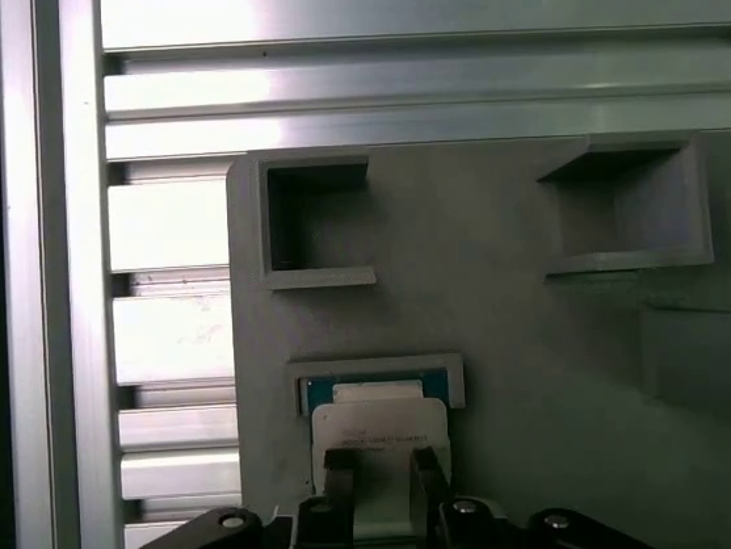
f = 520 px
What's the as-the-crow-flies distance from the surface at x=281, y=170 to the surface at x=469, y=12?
About 102 millimetres
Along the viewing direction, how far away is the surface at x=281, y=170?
About 143 millimetres
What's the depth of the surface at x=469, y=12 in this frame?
About 189 millimetres
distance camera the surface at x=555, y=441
About 182 millimetres
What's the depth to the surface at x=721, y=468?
About 185 millimetres
